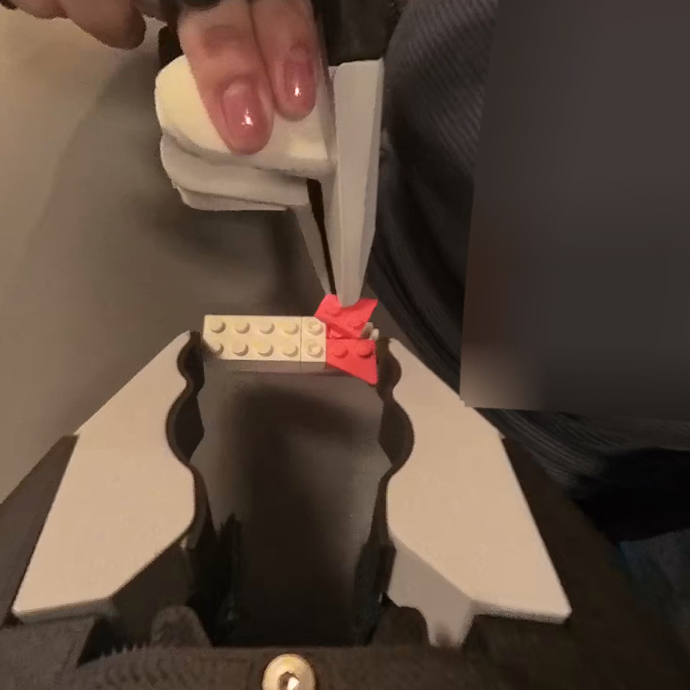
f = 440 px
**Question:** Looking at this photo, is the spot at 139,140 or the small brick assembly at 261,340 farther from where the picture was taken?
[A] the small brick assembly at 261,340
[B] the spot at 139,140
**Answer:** B

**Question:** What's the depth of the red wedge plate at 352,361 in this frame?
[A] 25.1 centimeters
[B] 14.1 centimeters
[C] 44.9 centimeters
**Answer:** B

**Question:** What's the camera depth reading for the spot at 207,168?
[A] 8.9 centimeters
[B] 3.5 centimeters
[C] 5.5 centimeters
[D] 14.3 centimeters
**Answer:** D

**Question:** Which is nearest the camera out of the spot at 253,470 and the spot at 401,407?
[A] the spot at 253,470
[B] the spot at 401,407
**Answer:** B

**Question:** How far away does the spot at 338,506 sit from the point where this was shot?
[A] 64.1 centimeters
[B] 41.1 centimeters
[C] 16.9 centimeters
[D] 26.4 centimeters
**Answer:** C

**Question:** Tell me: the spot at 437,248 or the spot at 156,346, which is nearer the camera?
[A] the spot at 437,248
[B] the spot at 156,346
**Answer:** B

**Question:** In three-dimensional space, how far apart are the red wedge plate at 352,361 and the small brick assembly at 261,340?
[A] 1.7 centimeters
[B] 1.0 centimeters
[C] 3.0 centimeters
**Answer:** C

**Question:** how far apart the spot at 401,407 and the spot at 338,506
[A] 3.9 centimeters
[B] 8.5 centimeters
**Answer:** B

